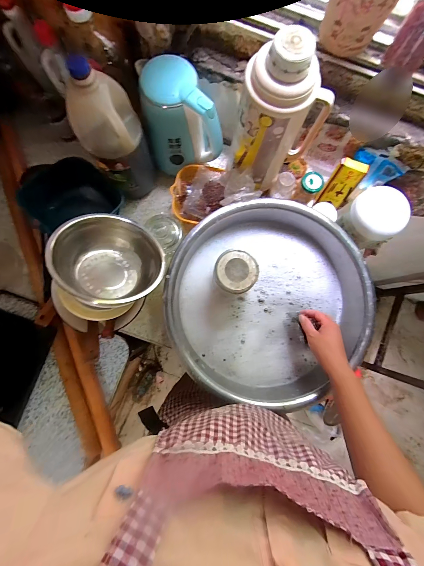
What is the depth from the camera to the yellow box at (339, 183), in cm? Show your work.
Edge pixels: (315, 202), (368, 165)
Actual span parallel to the image plane ≈ 15.1 cm
Apparent span = √((368 - 315)² + (202 - 165)²) = 65 px
Focal length ≈ 250 px
Depth = focal length · actual span / apparent span = 250 · 15.1 / 65 = 58.1 cm
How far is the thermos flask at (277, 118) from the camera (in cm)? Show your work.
Edge pixels: (275, 34), (274, 179)
Actual span parallel to the image plane ≈ 27.2 cm
Apparent span = √((275 - 274)² + (179 - 34)²) = 145 px
Depth = focal length · actual span / apparent span = 250 · 27.2 / 145 = 46.9 cm
